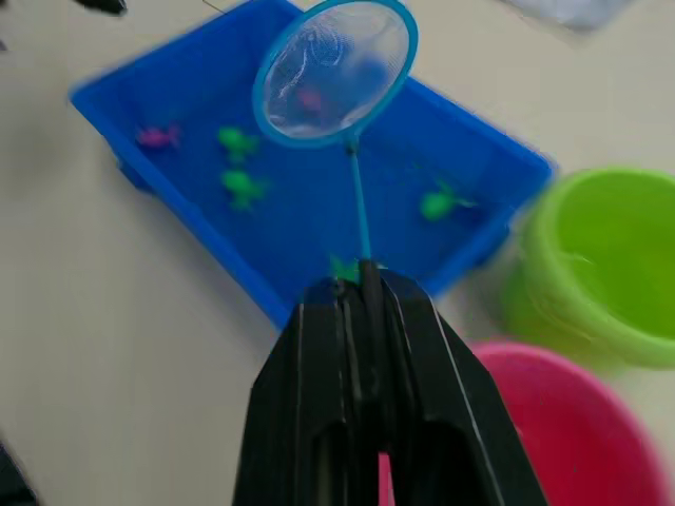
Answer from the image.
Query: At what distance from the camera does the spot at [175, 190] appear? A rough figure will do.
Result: 11 in
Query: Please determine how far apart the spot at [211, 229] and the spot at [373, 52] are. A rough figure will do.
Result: 6 in
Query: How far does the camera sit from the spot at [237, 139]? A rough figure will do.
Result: 14 in
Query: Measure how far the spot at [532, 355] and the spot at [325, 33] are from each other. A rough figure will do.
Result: 7 in
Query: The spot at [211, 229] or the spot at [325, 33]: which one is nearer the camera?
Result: the spot at [325, 33]
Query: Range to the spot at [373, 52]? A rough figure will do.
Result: 7 in
